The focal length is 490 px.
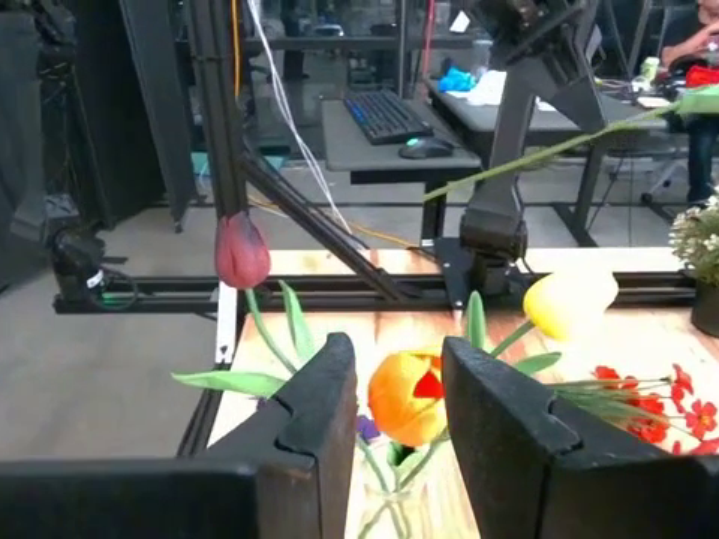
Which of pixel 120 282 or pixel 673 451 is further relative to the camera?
pixel 120 282

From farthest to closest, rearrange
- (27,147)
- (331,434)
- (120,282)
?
(120,282), (27,147), (331,434)

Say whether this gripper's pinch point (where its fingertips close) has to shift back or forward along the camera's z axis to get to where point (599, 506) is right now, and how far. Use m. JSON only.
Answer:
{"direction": "back", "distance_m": 0.060}

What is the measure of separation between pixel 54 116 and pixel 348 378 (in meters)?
0.62

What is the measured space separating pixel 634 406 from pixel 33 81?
75.0cm

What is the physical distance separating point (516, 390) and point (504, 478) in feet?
0.04

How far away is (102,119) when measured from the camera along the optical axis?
2440mm

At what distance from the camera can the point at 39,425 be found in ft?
5.04

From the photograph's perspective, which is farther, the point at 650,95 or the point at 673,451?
the point at 650,95

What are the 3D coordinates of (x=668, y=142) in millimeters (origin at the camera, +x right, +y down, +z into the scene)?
(1937, -793, 2999)

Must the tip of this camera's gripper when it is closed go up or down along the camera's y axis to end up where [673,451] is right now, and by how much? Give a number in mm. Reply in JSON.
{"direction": "down", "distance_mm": 166}

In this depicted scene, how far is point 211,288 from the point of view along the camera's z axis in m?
0.73

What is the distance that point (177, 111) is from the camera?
2.67 metres

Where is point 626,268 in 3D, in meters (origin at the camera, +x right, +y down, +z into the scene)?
(0.433, -0.001, 0.778)

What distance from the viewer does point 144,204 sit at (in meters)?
2.85

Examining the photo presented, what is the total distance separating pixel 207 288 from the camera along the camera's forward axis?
2.396ft

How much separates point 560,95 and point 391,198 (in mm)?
2638

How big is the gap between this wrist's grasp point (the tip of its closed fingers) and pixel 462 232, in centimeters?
57.6

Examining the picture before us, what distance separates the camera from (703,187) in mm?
2264

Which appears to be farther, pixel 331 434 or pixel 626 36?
pixel 626 36

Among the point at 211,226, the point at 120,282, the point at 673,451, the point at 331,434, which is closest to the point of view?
the point at 331,434

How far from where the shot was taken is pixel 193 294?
0.72 metres

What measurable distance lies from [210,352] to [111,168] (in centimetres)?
134.2

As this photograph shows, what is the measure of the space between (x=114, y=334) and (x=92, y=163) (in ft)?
3.33

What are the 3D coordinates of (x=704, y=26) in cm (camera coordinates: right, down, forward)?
(170.5, -120.3, 235.8)

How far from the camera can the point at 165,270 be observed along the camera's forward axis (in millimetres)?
2293

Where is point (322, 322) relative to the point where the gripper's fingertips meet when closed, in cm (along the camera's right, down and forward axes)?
(-6.3, 5.7, 58.2)
